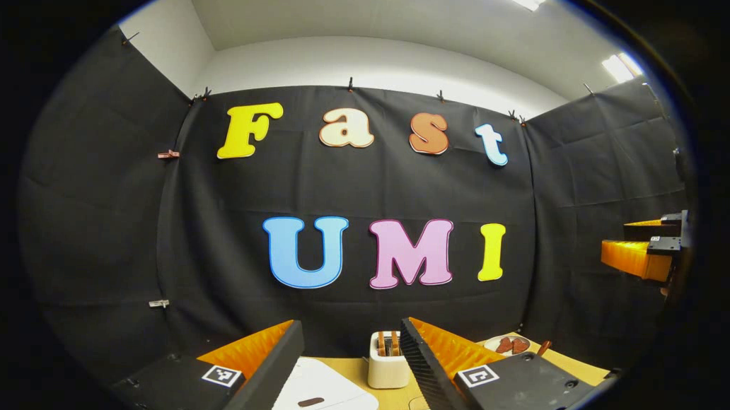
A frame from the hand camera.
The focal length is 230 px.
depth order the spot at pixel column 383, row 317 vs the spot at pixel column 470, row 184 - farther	spot at pixel column 470, row 184
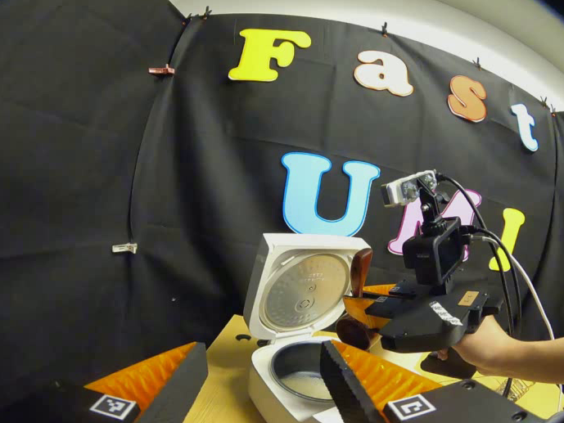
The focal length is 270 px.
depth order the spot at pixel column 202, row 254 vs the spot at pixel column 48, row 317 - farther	spot at pixel column 202, row 254
